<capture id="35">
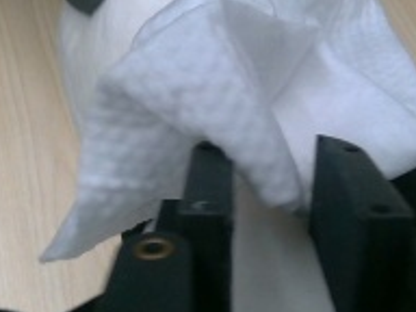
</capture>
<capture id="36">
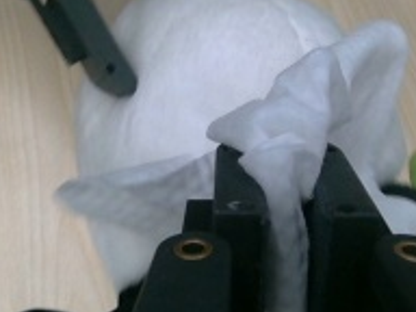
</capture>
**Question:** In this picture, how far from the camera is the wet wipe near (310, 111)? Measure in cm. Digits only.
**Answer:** 9.1

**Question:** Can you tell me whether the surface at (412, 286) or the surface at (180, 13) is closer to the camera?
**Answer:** surface at (412, 286)

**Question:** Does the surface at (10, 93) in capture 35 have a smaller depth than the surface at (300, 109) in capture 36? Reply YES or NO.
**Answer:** NO

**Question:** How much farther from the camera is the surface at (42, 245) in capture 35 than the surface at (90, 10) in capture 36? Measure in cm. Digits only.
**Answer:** 10.4

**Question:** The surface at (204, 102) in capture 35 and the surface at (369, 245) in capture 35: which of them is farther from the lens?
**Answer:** surface at (204, 102) in capture 35

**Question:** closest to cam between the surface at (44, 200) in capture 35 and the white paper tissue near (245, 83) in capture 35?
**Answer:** white paper tissue near (245, 83) in capture 35

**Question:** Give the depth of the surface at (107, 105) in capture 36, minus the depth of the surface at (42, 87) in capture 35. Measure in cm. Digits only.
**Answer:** -12.9

